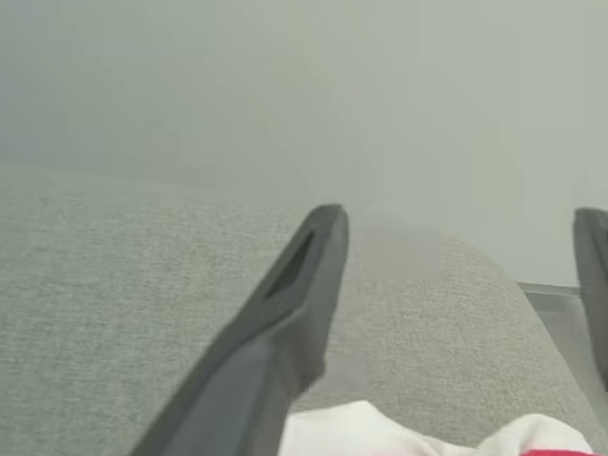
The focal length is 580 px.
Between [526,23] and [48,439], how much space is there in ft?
1.947

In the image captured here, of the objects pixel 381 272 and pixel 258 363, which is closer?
pixel 258 363

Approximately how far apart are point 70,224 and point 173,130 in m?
0.345

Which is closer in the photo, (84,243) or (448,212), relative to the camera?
(84,243)

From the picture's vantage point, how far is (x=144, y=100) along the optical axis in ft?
2.103

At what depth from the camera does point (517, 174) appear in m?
0.749

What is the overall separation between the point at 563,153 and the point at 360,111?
295 mm

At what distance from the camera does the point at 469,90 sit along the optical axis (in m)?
0.661

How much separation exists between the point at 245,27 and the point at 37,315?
0.402m

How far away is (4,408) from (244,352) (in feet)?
0.644

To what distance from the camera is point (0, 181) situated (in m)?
0.356

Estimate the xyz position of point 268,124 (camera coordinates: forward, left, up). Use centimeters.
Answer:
(67.0, 3.8, 11.7)

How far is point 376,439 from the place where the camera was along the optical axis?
197 mm

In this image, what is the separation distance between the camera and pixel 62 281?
30.0 centimetres

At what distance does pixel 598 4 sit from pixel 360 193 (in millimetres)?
371

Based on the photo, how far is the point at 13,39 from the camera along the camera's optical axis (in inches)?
23.35

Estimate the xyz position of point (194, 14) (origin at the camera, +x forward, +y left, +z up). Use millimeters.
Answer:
(587, 106, 210)

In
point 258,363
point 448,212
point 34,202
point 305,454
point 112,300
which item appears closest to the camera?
point 258,363

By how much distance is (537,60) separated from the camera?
2.107 feet

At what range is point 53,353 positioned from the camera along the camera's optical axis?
26.7 cm

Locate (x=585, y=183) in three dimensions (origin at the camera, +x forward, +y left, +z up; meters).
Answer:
(0.768, -0.400, 0.061)

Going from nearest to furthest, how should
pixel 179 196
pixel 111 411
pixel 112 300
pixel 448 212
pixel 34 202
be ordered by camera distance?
pixel 111 411 < pixel 112 300 < pixel 34 202 < pixel 179 196 < pixel 448 212

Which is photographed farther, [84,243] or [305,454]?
[84,243]
